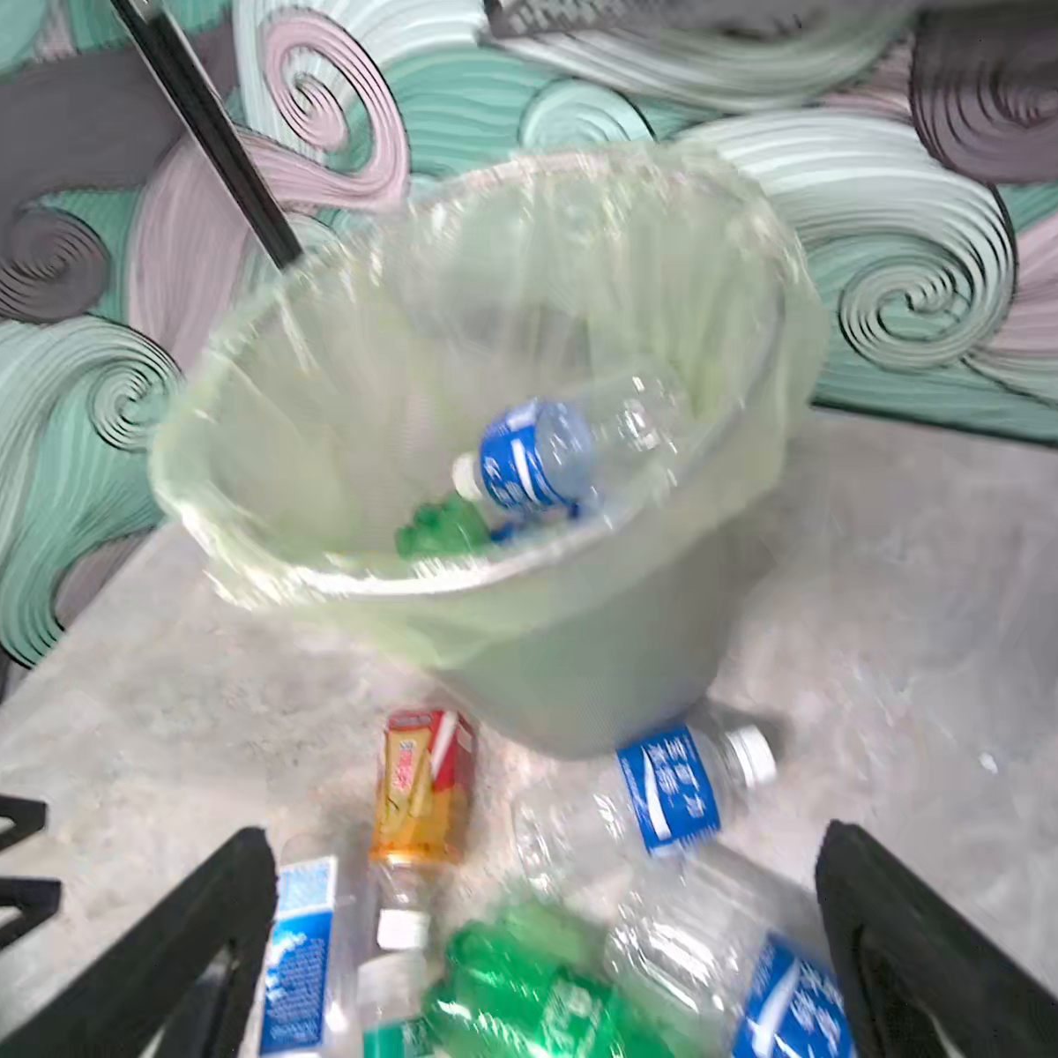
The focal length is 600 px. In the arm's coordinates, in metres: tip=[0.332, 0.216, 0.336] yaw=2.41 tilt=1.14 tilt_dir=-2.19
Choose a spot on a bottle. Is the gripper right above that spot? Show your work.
Bottle: at (657, 802)
Where the gripper would land: (657, 965)
Gap right in the image ≈ 0.010 m
Gap up in the image ≈ 0.071 m
Image right, in the arm's axes = (cos(yaw), sin(yaw)) = (cos(2.41), sin(2.41)) = (-0.744, 0.668)
Image up, in the arm's axes = (-sin(yaw), cos(yaw)) = (-0.668, -0.744)
Move = gap right × image right + gap up × image up = 0.010 × (-0.744, 0.668) + 0.071 × (-0.668, -0.744) = (-0.055, -0.046) m
Goal = tip + move = (0.332, 0.216) + (-0.055, -0.046) = (0.277, 0.170) m
Distance to move = √((-0.055)² + (-0.046)²) = 0.072 m
Lined up (within 0.02 m)? 0.072 ≥ 0.02, so no
